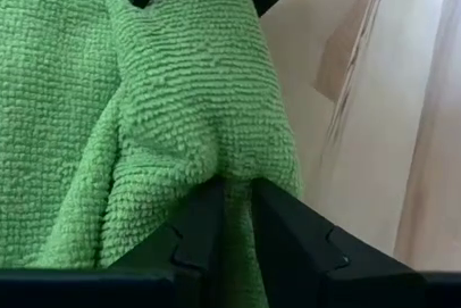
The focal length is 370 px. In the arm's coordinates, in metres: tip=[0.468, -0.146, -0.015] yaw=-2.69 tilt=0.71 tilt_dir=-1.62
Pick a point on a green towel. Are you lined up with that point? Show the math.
Green towel: at (49, 102)
Spot straight below the gripper: (243, 196)
Gap right in the image ≈ -0.056 m
Gap up in the image ≈ 0.023 m
Image right, in the arm's axes = (cos(yaw), sin(yaw)) = (cos(-2.69), sin(-2.69)) = (-0.900, -0.436)
Image up, in the arm's axes = (-sin(yaw), cos(yaw)) = (0.436, -0.900)
Move = gap right · image right + gap up · image up = -0.056 · (-0.900, -0.436) + 0.023 · (0.436, -0.900) = (0.060, 0.004) m
New position = tip + move = (0.468, -0.146) + (0.060, 0.004) = (0.528, -0.142) m
Distance to move = √(0.060² + 0.004²) = 0.060 m
Lined up (within 0.02 m)? 0.060 ≥ 0.02, so no
